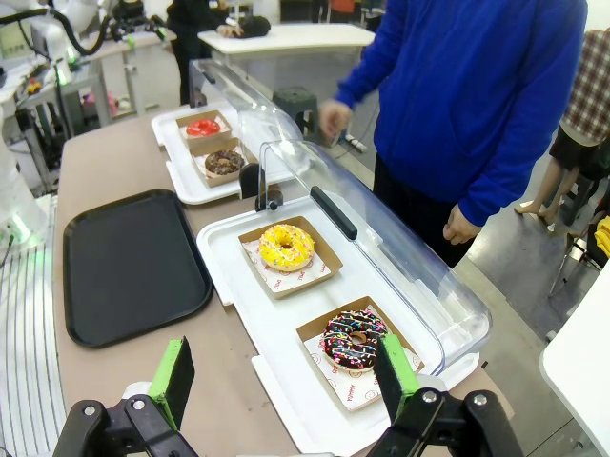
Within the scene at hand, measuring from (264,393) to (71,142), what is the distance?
97.1 cm

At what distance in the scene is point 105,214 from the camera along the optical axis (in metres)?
0.663

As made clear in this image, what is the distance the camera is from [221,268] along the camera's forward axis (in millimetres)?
577

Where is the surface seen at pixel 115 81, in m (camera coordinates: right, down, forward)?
(-1.584, -1.286, 2.383)

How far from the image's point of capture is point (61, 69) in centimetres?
150.3

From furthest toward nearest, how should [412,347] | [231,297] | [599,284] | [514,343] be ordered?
1. [514,343]
2. [599,284]
3. [231,297]
4. [412,347]

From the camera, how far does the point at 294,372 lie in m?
0.451

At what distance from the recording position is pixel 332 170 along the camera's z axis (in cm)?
54.5

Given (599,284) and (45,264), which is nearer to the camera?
(599,284)

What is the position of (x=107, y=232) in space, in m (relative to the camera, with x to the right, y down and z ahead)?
(-0.404, -0.005, 0.626)

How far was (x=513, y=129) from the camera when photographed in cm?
51.8

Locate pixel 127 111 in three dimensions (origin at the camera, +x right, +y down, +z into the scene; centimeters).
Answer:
(-147.7, -102.4, 247.7)

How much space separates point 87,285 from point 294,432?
438 millimetres

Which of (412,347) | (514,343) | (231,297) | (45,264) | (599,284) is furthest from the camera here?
(514,343)

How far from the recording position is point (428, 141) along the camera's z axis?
642 mm

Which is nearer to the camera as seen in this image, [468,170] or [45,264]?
[468,170]

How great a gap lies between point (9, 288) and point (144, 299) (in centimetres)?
50.8

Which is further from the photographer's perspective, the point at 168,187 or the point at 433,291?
the point at 168,187

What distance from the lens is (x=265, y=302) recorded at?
0.534 metres

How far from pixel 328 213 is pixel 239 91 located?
1.434 feet

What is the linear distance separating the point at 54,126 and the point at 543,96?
2832mm

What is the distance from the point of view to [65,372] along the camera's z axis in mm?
411

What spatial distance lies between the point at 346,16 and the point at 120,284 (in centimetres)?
371.4
